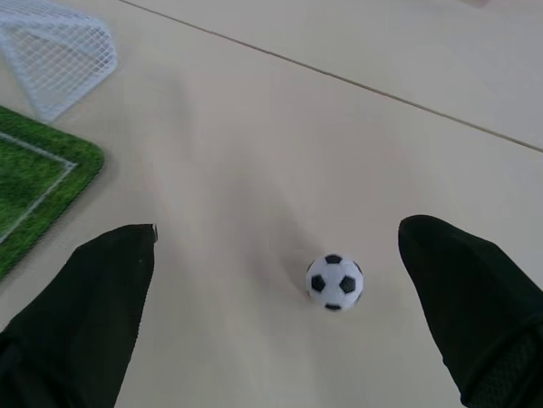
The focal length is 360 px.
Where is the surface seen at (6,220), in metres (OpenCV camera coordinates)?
(-0.117, 0.007, 0.154)

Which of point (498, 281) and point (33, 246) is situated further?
point (33, 246)

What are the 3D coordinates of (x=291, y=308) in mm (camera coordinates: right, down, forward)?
(8, 42, 143)

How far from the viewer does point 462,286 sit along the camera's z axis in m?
0.07

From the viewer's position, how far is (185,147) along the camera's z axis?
0.622 ft

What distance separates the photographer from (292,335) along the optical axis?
137 mm

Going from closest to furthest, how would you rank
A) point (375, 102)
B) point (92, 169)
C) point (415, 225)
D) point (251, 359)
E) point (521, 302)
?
point (521, 302) < point (415, 225) < point (251, 359) < point (92, 169) < point (375, 102)

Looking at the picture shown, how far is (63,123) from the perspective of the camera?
0.623 feet

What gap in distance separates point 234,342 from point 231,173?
0.08 meters

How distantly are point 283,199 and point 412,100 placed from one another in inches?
4.73

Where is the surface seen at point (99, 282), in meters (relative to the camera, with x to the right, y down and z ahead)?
(-0.032, 0.015, 0.066)

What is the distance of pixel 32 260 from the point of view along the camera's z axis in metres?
0.14

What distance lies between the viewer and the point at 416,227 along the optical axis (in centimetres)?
9.4

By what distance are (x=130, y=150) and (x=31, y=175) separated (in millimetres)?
48

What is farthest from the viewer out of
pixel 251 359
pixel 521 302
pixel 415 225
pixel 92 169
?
pixel 92 169

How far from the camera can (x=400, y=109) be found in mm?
223

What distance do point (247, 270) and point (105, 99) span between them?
133 millimetres

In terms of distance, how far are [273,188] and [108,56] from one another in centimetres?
13.7

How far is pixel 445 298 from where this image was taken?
7.8 centimetres

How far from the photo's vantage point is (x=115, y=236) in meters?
0.08

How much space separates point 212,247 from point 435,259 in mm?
98

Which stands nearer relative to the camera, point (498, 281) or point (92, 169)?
point (498, 281)

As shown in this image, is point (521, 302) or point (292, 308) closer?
point (521, 302)
